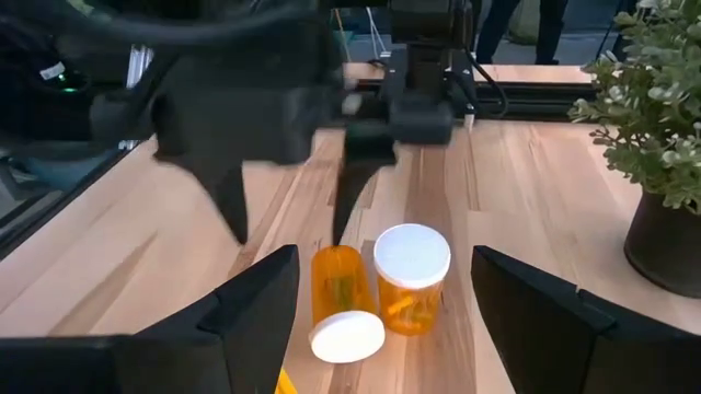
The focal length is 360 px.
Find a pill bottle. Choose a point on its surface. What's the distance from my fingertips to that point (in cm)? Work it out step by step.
Where the fingertips would meet: at (392, 258), depth ≈ 10.9 cm
Pill bottle: at (412, 250), depth ≈ 21.1 cm
Ahead = object depth - fingertip depth = 21.1 - 10.9 = 10.2 cm
Right of the fingertips ≈ 2.2 cm
Down from the fingertips ≈ 1.2 cm
Total distance = √(ahead² + right² + down²) = √(10.2² + 2.2² + 1.2²) = 10.5 cm
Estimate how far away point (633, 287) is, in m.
0.255
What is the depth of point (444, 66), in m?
0.425
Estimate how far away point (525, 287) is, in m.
0.078
